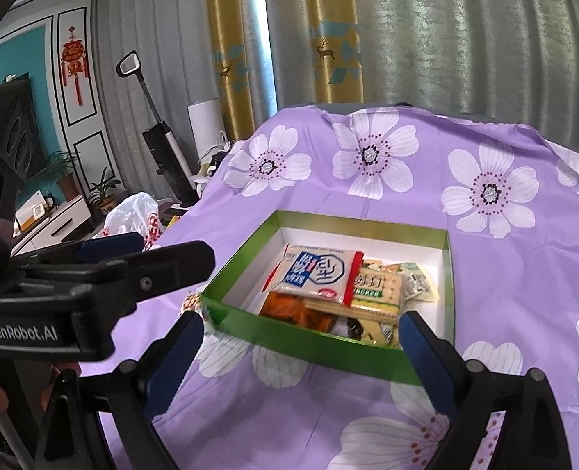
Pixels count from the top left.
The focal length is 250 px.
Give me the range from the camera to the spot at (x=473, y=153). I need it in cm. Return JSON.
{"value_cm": 42.3}
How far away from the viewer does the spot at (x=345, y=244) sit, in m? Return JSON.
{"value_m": 0.386}
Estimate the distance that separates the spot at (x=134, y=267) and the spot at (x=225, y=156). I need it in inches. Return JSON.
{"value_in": 29.9}
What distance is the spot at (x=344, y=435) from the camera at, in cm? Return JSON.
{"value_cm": 17.6}
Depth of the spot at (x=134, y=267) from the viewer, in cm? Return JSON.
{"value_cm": 7.3}
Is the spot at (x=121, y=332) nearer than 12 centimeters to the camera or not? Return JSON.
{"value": false}
